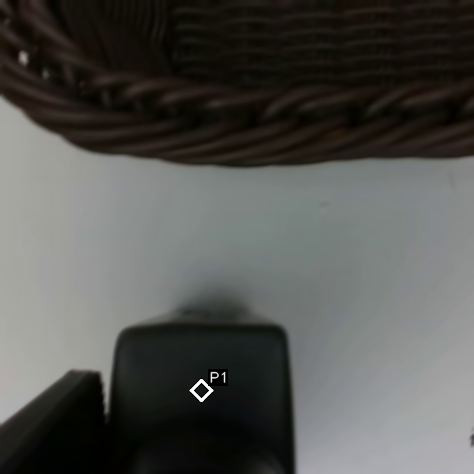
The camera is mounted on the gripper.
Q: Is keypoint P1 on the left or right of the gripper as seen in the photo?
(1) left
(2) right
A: (1) left
